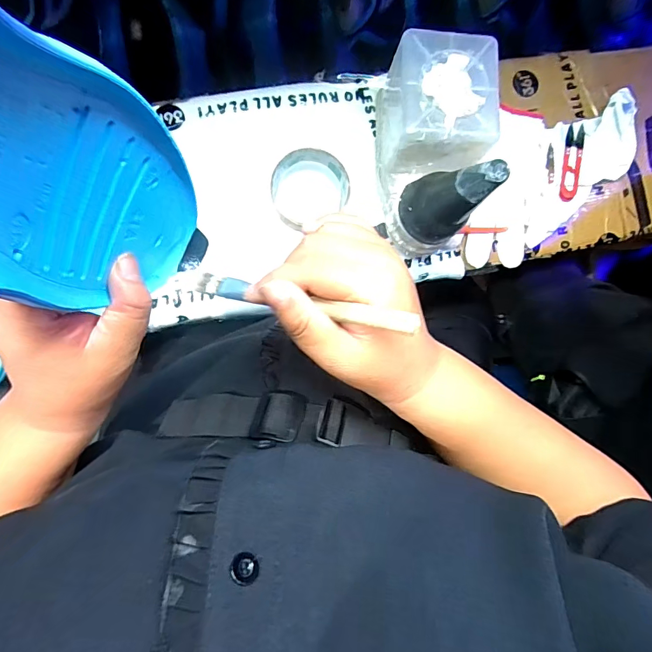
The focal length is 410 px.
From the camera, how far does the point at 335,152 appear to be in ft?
1.582

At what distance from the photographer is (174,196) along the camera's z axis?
0.244m

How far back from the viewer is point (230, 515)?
0.590 feet

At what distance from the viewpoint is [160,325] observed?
0.460 meters

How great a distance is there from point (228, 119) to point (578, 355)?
1.936 ft

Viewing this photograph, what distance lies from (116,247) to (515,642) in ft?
0.815

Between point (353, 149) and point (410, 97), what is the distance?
0.112 meters

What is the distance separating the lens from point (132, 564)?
16.4cm

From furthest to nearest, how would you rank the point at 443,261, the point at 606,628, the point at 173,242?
the point at 443,261 > the point at 173,242 > the point at 606,628

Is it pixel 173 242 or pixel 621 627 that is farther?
pixel 173 242

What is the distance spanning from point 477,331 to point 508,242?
0.169 meters

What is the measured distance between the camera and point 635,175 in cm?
53.2

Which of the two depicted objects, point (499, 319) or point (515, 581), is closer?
point (515, 581)

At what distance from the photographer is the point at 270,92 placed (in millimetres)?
471

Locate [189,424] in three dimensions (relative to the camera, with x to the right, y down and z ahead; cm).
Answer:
(-9.2, 6.7, 28.0)

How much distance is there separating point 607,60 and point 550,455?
53.7cm

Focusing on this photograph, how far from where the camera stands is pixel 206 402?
0.291 metres

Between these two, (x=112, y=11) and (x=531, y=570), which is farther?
(x=112, y=11)

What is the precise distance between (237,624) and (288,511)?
4.5 cm

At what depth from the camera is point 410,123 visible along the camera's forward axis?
15.04 inches

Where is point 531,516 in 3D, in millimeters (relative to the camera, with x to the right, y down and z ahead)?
(95, 88, 191)

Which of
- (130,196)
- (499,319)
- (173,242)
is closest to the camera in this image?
(130,196)

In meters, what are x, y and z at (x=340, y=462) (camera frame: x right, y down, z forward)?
(0.008, 0.070, 0.212)
